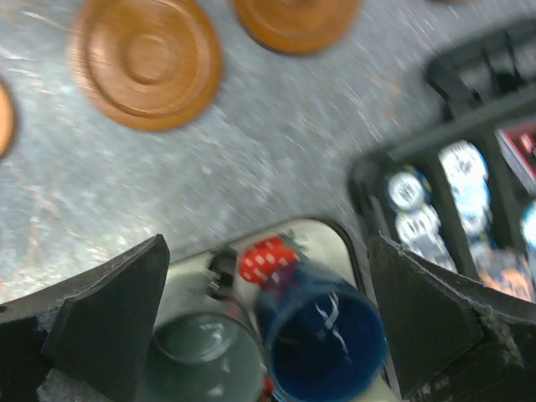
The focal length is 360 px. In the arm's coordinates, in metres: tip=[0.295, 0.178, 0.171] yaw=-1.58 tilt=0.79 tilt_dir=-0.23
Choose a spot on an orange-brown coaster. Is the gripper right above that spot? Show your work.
Orange-brown coaster: at (146, 50)
Where the gripper would land: (228, 199)
Gap right in the picture ≈ -0.061 m
Gap up in the picture ≈ 0.115 m
Picture right, in the arm's axes = (cos(yaw), sin(yaw)) = (cos(-1.58), sin(-1.58)) = (-0.009, -1.000)
Picture up, in the arm's axes = (-sin(yaw), cos(yaw)) = (1.000, -0.009)
Move = gap right × picture right + gap up × picture up = -0.061 × (-0.009, -1.000) + 0.115 × (1.000, -0.009) = (0.116, 0.060) m
Goal = tip + move = (0.295, 0.178) + (0.116, 0.060) = (0.411, 0.238) m
Distance to move = √(0.116² + 0.060²) = 0.131 m
Lined up (within 0.02 m)? 0.131 ≥ 0.02, so no
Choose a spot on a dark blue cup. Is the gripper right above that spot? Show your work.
Dark blue cup: at (321, 328)
Where the gripper would land: (228, 199)
Gap right in the picture ≈ 0.074 m
Gap up in the picture ≈ -0.108 m
Picture right, in the arm's axes = (cos(yaw), sin(yaw)) = (cos(-1.58), sin(-1.58)) = (-0.009, -1.000)
Picture up, in the arm's axes = (-sin(yaw), cos(yaw)) = (1.000, -0.009)
Move = gap right × picture right + gap up × picture up = 0.074 × (-0.009, -1.000) + (-0.108) × (1.000, -0.009) = (-0.109, -0.073) m
Goal = tip + move = (0.295, 0.178) + (-0.109, -0.073) = (0.186, 0.105) m
Distance to move = √((-0.109)² + (-0.073)²) = 0.131 m
Lined up (within 0.02 m)? 0.131 ≥ 0.02, so no
